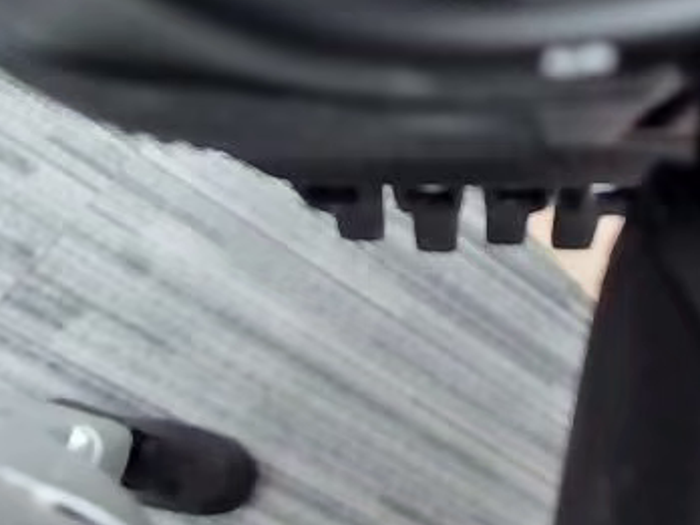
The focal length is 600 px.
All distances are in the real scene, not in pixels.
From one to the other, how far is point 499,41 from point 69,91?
0.04 m

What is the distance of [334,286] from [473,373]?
0.593 feet

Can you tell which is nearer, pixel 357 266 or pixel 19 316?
pixel 19 316

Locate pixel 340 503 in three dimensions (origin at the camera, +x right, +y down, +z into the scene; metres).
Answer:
(-0.007, 0.235, 0.590)

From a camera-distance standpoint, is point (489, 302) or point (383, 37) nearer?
point (383, 37)

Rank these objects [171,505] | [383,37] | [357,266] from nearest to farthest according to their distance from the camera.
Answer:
[383,37] < [171,505] < [357,266]

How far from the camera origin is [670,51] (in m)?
0.04

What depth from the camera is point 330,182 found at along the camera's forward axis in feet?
0.27

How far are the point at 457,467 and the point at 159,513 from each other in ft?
0.92

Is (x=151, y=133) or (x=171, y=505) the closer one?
(x=151, y=133)

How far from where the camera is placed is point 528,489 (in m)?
0.64

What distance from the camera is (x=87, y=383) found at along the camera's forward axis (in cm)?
55.5

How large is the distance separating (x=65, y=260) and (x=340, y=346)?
246 mm

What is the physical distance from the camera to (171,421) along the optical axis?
0.57 metres

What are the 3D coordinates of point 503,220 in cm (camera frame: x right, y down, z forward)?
(2.8, -0.7, 10.5)

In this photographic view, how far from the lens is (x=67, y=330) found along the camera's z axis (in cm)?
55.7

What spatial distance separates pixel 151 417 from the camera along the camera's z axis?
562 mm

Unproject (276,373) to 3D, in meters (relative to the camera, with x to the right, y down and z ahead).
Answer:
(-0.067, 0.107, 0.595)

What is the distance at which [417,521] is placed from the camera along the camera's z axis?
606 millimetres

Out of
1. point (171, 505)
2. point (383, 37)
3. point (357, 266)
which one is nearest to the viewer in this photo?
point (383, 37)

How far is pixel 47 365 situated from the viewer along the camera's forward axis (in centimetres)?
54.9

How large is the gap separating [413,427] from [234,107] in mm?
591

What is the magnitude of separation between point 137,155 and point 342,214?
0.53 meters
